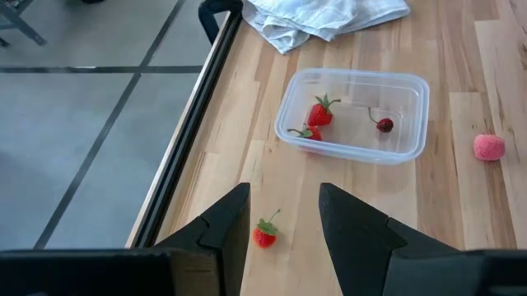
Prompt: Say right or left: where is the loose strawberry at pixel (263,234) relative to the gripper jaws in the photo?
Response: left

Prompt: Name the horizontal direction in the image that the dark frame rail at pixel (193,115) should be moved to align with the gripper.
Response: right

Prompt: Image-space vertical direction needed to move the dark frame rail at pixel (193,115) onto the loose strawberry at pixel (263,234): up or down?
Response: down

